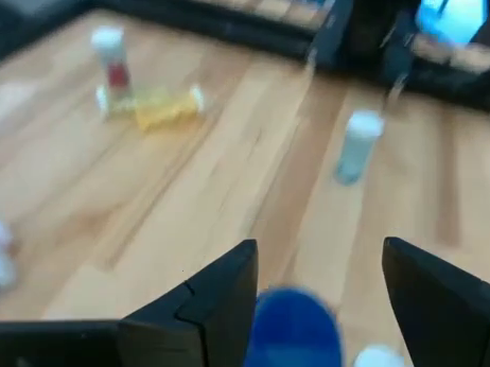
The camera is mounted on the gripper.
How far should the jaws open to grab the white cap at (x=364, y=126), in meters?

About 0.028 meters, judging by the image.

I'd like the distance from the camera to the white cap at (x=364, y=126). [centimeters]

The depth is 27.2 centimeters.

